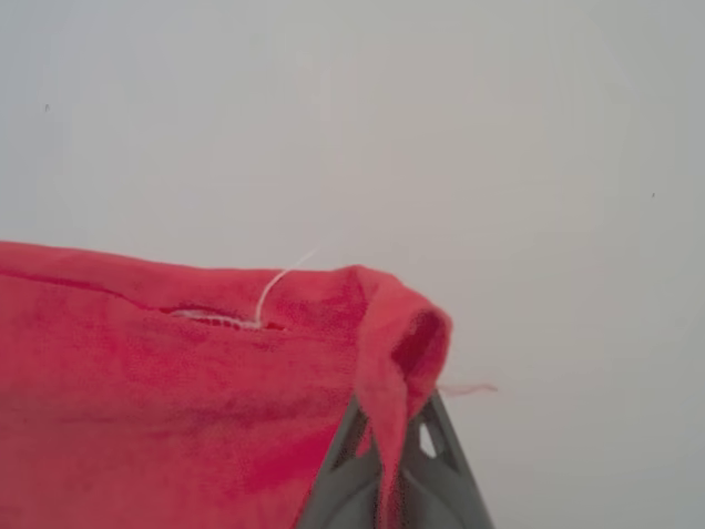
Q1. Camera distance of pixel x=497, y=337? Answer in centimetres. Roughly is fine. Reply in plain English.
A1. The estimated depth of pixel x=497, y=337 from the camera is 45 cm.

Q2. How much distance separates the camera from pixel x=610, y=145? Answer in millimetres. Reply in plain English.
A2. The depth of pixel x=610, y=145 is 368 mm.

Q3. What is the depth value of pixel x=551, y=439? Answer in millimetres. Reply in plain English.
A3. From where the picture was taken, pixel x=551, y=439 is about 483 mm away.

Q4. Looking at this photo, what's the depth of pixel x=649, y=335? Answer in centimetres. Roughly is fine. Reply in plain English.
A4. From the viewpoint of this photo, pixel x=649, y=335 is 41 cm away.

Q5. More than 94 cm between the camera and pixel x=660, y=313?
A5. no

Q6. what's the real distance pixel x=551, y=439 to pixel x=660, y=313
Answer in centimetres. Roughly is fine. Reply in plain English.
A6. A straight line from pixel x=551, y=439 to pixel x=660, y=313 would be 16 cm long.

